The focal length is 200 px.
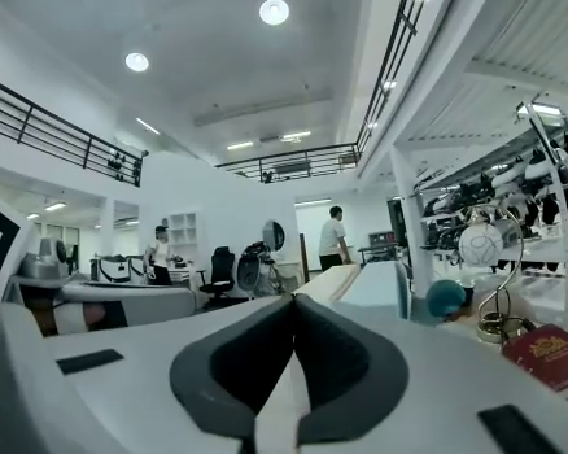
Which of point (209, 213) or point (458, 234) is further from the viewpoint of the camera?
point (209, 213)

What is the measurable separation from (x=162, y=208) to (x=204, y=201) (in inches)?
42.63

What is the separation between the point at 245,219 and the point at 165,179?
226.1 cm

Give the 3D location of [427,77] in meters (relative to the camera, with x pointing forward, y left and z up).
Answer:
(1.284, -1.401, 1.422)

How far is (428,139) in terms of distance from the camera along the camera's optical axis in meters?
2.77

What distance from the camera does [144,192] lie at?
165.43 inches

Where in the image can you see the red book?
(553,358)

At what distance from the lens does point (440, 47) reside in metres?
0.94

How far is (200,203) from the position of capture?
3.92 m

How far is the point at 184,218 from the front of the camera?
381.6 centimetres

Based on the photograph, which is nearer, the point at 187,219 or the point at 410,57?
the point at 410,57

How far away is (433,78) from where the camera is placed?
1209 millimetres

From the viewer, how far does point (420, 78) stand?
1.38m

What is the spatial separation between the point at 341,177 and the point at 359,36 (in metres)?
3.38

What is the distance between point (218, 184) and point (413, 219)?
11.801 feet

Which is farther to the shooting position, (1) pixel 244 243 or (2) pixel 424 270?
(1) pixel 244 243

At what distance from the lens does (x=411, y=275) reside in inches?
105.94

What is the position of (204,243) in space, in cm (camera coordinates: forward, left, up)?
(381.1, 159.2, -34.6)
